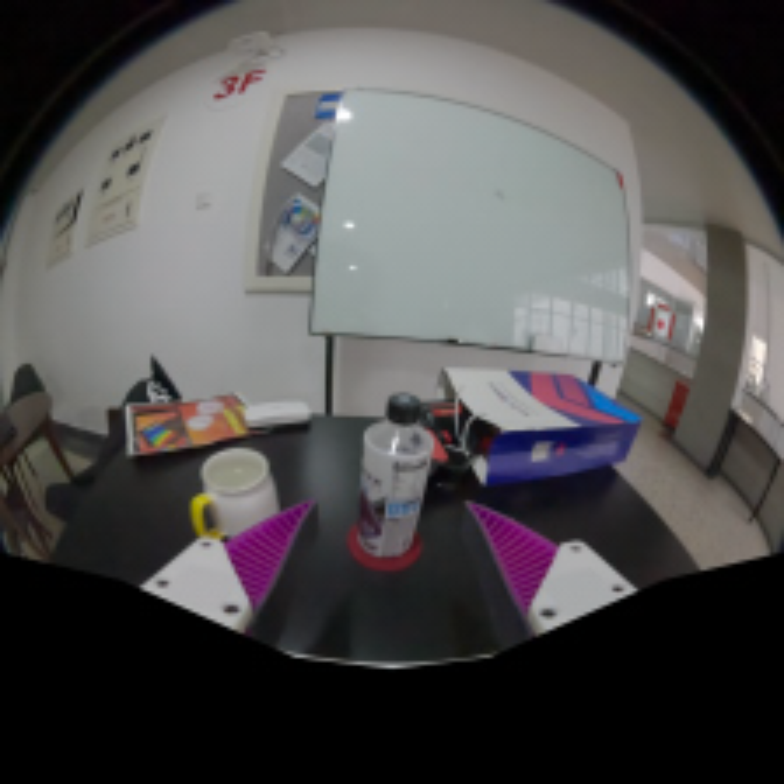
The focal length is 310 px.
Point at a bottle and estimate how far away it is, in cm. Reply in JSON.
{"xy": [397, 460], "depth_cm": 25.7}
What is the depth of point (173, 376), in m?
1.275
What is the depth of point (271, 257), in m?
1.121
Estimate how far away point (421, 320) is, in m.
0.875
